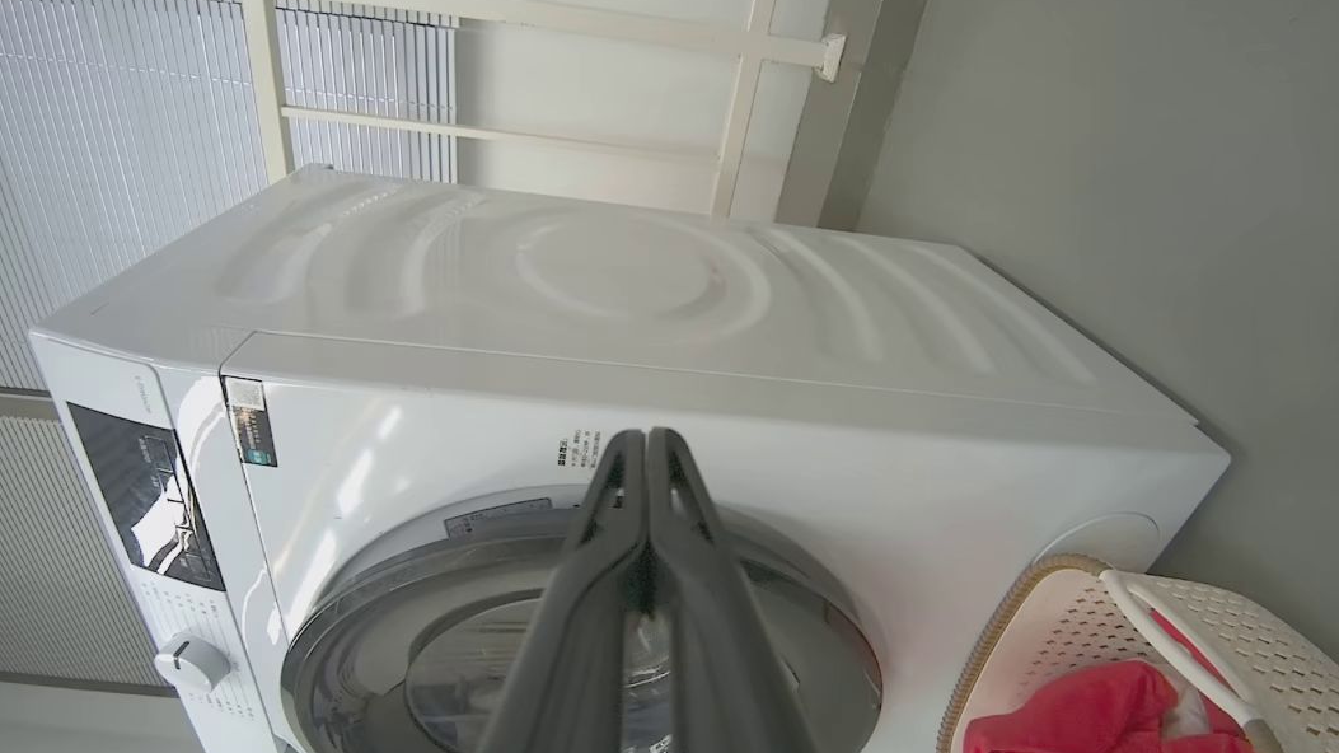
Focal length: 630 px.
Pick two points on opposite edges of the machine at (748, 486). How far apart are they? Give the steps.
Actual size ≈ 77.2 cm
Endpoints: (92, 486), (1209, 486)
Size in the image = 1209 - 92 = 1117 px
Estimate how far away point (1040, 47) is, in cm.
68.2
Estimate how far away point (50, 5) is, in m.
1.086
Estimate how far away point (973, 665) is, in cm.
49.9
